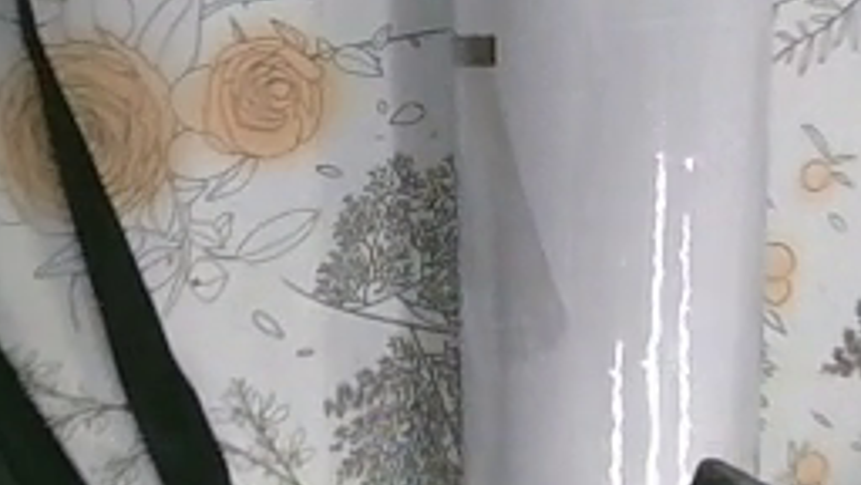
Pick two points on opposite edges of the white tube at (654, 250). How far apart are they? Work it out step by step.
Actual size ≈ 6.0 cm
Opposite edges: (465, 250), (761, 250)
Size in the image = 761 − 465 = 296 px
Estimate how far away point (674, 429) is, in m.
0.263
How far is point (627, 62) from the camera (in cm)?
24.7
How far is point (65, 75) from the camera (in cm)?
27.4
